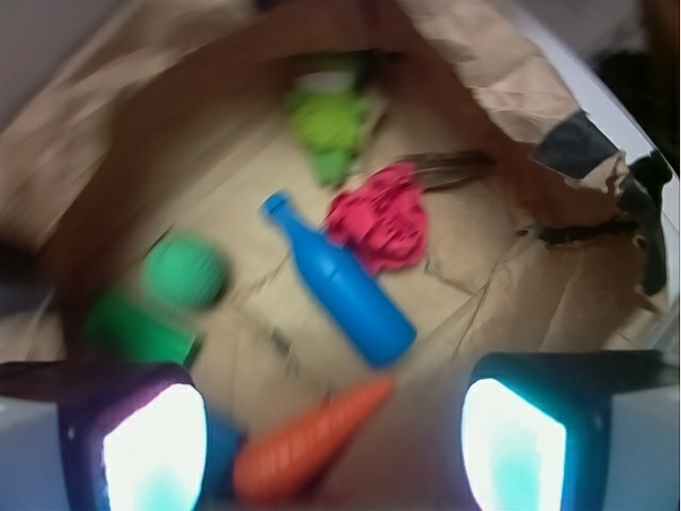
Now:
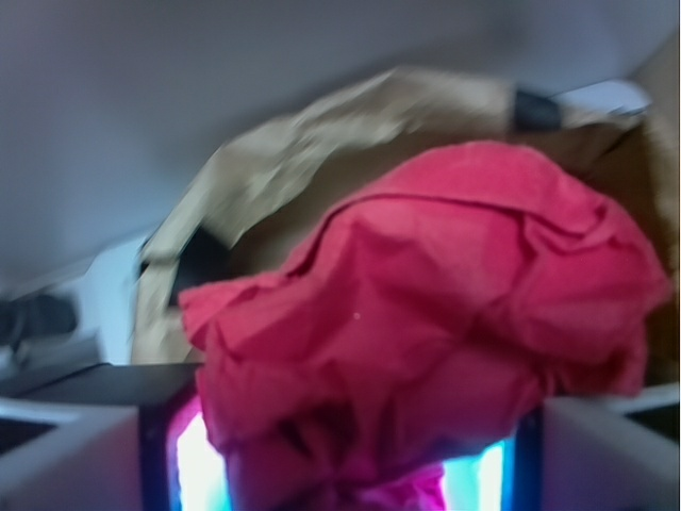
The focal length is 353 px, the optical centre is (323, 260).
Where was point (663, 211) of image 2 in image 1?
[429, 36]
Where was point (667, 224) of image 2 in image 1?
[440, 47]
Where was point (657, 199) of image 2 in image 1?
[419, 29]
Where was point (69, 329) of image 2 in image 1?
out of view
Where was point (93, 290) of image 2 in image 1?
out of view
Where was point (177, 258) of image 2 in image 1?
out of view
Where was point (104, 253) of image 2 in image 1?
out of view
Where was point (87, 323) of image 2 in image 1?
out of view
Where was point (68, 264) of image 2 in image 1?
out of view
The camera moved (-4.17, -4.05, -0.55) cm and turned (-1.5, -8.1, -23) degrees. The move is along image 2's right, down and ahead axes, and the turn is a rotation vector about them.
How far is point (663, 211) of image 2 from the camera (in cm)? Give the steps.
In image 1: (429, 36)
Lens distortion: too large to triangulate
Depth by eye ≈ 11.7 cm
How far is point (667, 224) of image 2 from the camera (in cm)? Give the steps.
In image 1: (440, 47)
Lens distortion: too large to triangulate
Depth by eye ≈ 11.7 cm
